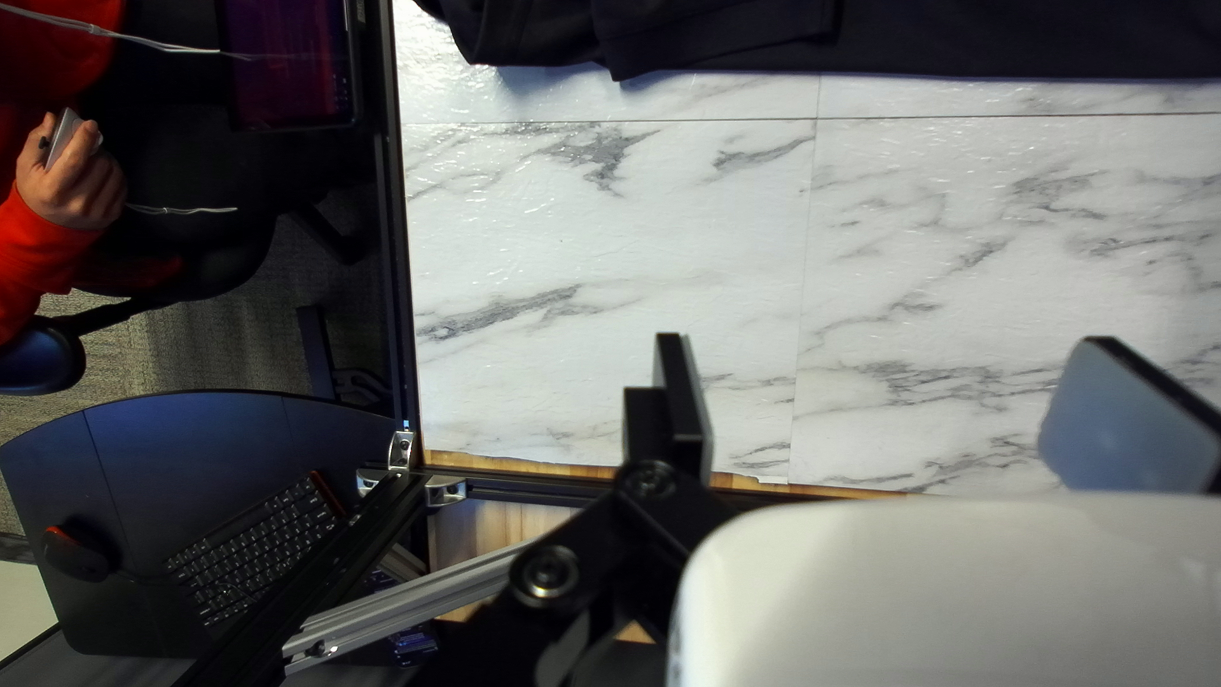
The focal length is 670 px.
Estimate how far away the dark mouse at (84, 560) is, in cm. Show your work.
True span ≈ 9.9 cm
Endpoints: (42, 537), (108, 573)
Span in the image = √((108 - 42)² + (573 - 537)²) = 75 px
Depth = focal length × true span / span in the image = 670 × 9.9 / 75 = 88.4 cm
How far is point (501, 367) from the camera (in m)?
0.548
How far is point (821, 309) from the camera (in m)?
0.495
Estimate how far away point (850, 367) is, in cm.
50.2
